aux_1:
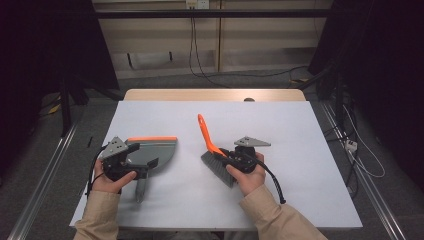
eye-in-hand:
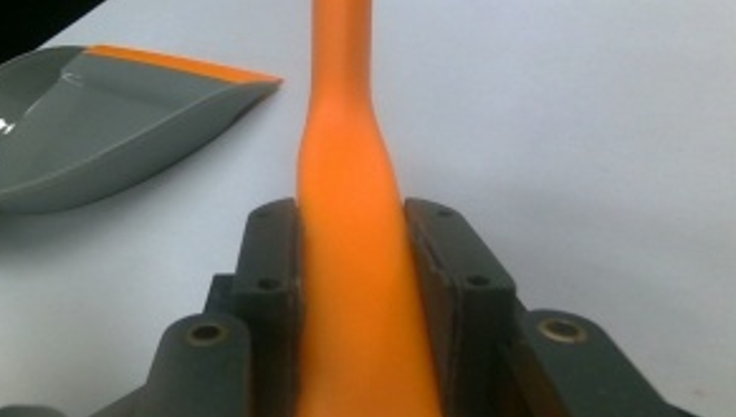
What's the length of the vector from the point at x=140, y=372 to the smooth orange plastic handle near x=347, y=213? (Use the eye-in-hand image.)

The point at x=140, y=372 and the smooth orange plastic handle near x=347, y=213 are 115 mm apart.

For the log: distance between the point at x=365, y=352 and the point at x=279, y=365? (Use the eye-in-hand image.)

Going straight from the point at x=365, y=352 to the point at x=279, y=365 covers 12 mm.

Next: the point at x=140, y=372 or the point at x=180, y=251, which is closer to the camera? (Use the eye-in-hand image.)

Looking at the point at x=140, y=372 and the point at x=180, y=251, what sits nearer the lens is the point at x=140, y=372.

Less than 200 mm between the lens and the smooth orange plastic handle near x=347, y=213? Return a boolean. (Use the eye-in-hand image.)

True

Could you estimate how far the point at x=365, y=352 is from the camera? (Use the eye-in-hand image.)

The camera's distance to the point at x=365, y=352 comes out to 78 mm.

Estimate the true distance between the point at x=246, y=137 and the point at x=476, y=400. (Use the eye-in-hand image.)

The segment joining the point at x=246, y=137 and the point at x=476, y=400 has a length of 190 mm.

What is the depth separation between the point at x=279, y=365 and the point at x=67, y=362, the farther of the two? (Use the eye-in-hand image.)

Depth-wise, the point at x=67, y=362 exceeds the point at x=279, y=365 by 104 mm.

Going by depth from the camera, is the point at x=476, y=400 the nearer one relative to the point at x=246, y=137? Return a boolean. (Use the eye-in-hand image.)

True

